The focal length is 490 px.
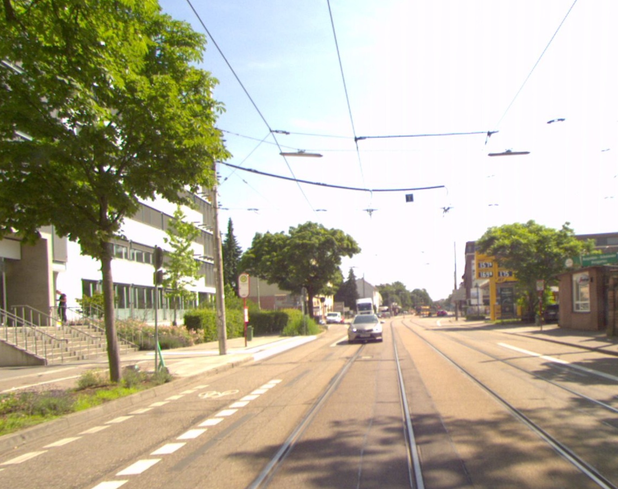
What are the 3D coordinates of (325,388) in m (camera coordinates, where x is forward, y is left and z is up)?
(10.55, -0.43, -3.17)

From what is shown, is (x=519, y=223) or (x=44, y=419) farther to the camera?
(x=519, y=223)

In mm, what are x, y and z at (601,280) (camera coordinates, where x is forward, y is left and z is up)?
(22894, -15046, -1692)

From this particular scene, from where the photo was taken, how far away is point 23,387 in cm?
1344

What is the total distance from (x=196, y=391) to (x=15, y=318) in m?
15.7

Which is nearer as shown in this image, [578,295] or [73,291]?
[578,295]

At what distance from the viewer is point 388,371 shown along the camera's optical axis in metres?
13.0

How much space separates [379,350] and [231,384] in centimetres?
790

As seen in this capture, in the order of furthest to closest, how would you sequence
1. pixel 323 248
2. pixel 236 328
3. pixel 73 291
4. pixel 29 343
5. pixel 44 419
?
pixel 323 248 → pixel 236 328 → pixel 73 291 → pixel 29 343 → pixel 44 419

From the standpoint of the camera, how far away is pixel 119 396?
10.7 m

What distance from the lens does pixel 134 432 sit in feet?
26.0

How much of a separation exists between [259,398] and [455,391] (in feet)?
13.4

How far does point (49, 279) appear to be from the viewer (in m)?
29.2

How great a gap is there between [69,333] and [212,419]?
12986mm

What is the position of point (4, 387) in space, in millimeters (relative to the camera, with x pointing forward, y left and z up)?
(13575, 7498, -3707)

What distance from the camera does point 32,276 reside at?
80.0 ft

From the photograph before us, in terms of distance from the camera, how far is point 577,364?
40.2ft

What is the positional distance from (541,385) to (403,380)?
10.5 ft

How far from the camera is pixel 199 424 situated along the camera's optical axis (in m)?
8.07

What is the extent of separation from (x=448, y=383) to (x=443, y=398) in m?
1.88

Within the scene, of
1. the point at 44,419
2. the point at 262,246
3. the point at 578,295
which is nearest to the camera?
the point at 44,419

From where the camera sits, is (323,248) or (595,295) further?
(323,248)

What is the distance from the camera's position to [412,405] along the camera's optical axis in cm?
804
